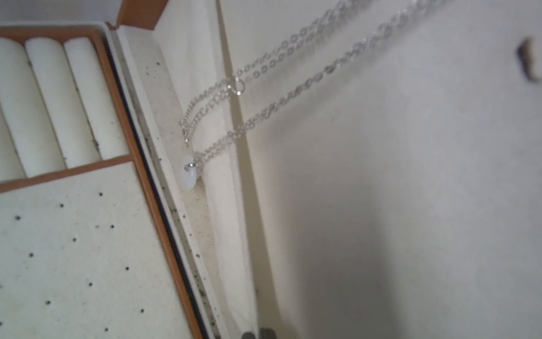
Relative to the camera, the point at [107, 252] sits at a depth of 101 mm.
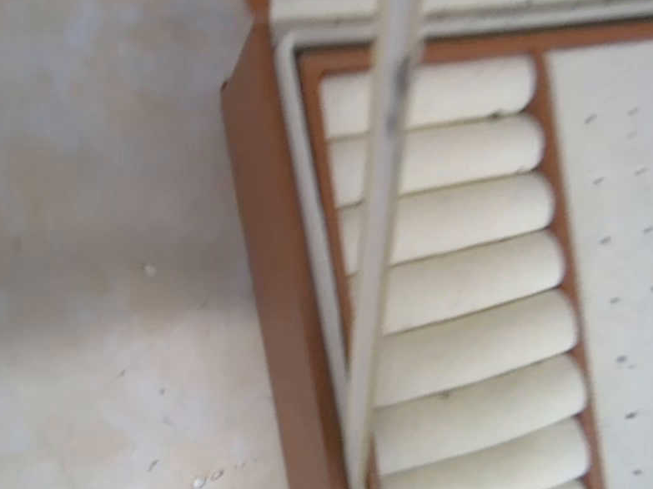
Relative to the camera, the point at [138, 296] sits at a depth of 161 mm.
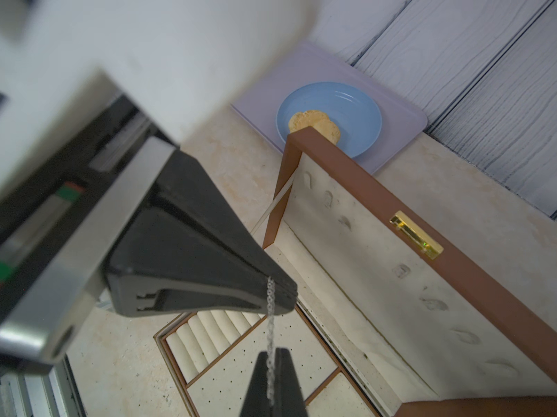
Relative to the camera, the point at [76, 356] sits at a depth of 291 mm.
